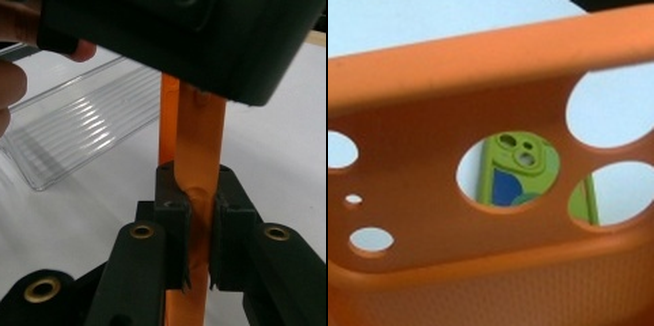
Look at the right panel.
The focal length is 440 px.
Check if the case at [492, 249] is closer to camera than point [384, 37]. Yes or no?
Yes.

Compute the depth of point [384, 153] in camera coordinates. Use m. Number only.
0.07

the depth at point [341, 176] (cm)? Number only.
7

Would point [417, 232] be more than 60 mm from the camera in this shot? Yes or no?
Yes.

